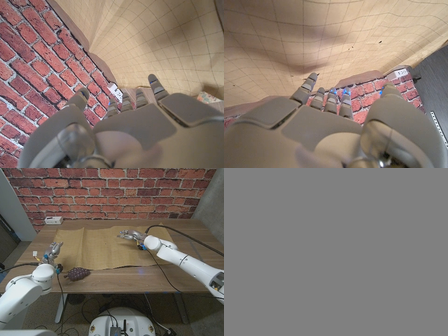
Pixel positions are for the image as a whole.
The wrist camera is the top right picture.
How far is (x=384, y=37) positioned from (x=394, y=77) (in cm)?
53.9

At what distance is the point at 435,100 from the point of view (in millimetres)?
1479

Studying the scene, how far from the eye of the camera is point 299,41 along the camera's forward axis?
14.3 centimetres

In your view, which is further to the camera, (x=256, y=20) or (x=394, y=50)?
(x=394, y=50)

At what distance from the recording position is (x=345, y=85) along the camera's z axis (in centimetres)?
57.6

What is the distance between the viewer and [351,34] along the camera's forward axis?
18.1 centimetres

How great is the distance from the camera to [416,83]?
167.8 cm

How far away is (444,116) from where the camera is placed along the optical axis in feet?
4.595

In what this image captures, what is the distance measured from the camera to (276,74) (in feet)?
0.710

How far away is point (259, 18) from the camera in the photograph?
11.1 cm

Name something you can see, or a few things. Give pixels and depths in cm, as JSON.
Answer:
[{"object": "paper", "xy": [283, 38], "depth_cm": 13.3}]

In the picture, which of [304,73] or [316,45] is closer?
[316,45]

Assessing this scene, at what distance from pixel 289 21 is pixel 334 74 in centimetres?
19.8

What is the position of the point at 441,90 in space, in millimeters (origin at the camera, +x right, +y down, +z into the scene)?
(1513, 91, 1408)

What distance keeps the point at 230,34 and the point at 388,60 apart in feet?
1.411

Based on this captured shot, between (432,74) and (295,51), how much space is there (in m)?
2.002

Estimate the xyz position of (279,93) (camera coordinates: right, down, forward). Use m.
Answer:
(-0.176, 0.030, 0.335)

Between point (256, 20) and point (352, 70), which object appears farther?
point (352, 70)
